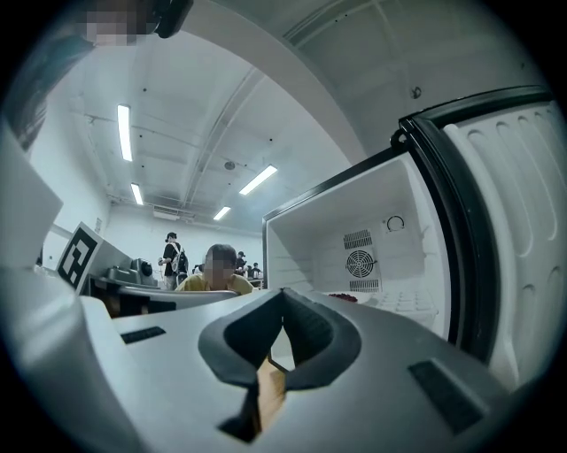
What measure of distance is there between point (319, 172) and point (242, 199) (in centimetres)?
262.4

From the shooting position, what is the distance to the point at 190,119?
5.469ft

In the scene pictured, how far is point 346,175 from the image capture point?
0.220 meters

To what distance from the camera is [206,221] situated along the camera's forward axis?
4.765m

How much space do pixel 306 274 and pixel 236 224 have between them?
528.1 centimetres

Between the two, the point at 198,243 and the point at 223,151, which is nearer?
the point at 223,151

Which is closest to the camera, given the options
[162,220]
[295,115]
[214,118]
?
[214,118]

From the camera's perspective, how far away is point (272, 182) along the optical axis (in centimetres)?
379.7

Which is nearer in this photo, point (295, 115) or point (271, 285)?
point (271, 285)

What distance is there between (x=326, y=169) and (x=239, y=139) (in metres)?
2.292

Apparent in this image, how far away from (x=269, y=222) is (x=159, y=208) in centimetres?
532.5

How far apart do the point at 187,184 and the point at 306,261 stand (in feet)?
13.765

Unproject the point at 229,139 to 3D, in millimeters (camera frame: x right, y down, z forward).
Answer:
(-1088, -1727, 2331)

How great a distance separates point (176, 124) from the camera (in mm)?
1665

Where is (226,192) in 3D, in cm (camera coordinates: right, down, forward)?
(-179.5, -100.9, 393.6)

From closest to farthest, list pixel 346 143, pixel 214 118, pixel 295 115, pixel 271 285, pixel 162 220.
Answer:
pixel 271 285
pixel 346 143
pixel 214 118
pixel 295 115
pixel 162 220

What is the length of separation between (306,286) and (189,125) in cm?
298.3

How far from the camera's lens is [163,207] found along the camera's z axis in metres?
3.629

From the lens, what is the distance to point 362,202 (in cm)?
27.8

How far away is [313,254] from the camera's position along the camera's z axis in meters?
0.481

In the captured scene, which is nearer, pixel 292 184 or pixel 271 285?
pixel 271 285

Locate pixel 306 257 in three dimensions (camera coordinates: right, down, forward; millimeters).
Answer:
(82, 115, 462)

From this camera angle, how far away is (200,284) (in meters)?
0.692
